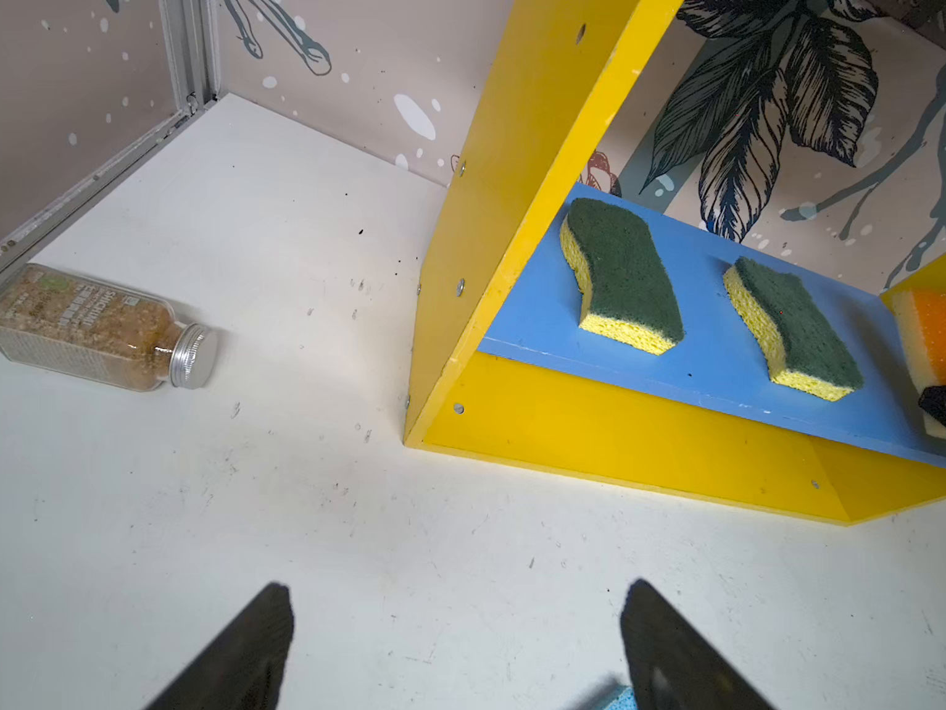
<question>If the image is cropped to the columns between its left edge and the green-topped sponge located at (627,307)'s center, is the bottle located at (63,322)'s center inside the crop?</question>
<answer>Yes.</answer>
<question>If the photo is rotated 180 degrees, on which side of the bottle located at (63,322) does the green-topped sponge appear, left or right?</question>
<answer>Left.</answer>
<question>Would a person facing the camera need to reach to their left to get the blue board located at (709,371)?</question>
<answer>Yes.</answer>
